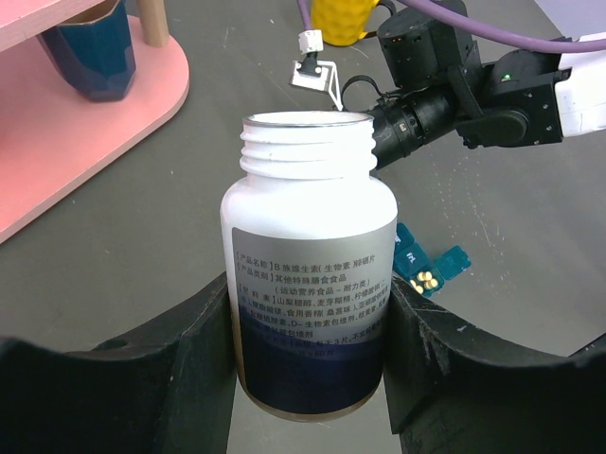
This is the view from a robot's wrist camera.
**checking depth order, the surface at (83, 164) or the surface at (280, 219) nearer the camera?**
The surface at (280, 219)

**checking depth order, the surface at (470, 119) or the surface at (80, 247) nearer the camera?**
The surface at (470, 119)

**checking depth order, the surface at (296, 284) or the surface at (90, 323) nearer the camera?**
The surface at (296, 284)

**What's the distance from my viewpoint to the surface at (22, 192), in cm?**
36 cm

